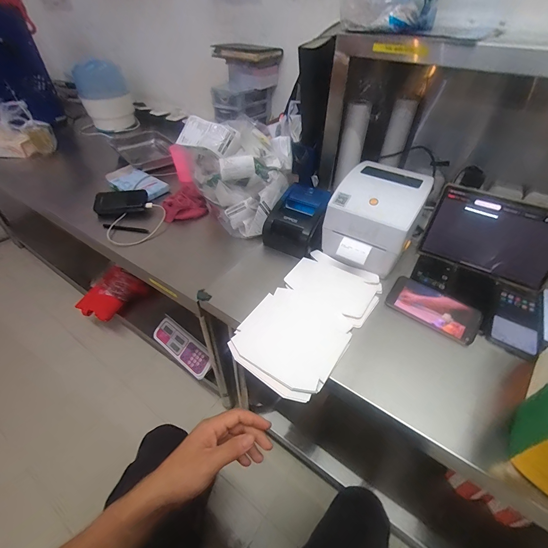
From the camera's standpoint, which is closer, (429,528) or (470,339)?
(470,339)

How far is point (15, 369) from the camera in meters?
1.654

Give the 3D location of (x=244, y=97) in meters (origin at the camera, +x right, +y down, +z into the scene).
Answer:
(-0.104, -0.630, 1.021)

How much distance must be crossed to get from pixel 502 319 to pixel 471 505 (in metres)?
0.700

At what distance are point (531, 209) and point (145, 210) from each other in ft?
3.102

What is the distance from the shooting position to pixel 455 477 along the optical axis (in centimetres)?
87.3

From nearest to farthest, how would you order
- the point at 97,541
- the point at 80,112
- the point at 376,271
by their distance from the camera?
the point at 97,541 → the point at 376,271 → the point at 80,112

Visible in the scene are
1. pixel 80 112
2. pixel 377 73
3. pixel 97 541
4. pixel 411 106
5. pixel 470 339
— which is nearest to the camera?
pixel 97 541

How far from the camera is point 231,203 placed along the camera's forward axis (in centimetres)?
73.1

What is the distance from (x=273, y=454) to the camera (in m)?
1.094

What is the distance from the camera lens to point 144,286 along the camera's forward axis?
1.422 m

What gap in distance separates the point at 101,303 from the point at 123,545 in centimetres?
124.1

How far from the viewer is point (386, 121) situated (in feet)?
2.736

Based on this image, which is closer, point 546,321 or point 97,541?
point 97,541

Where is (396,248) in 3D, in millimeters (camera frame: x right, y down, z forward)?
(242, -51, 564)

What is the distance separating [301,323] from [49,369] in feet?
6.159

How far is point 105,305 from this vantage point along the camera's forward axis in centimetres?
136.8

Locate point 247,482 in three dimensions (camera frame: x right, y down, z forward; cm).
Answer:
(-9.7, 75.5, 103.7)

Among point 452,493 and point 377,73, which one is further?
point 452,493

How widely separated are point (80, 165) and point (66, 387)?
134.9cm

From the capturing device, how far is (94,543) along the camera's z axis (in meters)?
0.313

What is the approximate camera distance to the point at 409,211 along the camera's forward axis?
0.549 meters

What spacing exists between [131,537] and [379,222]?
1.916 feet
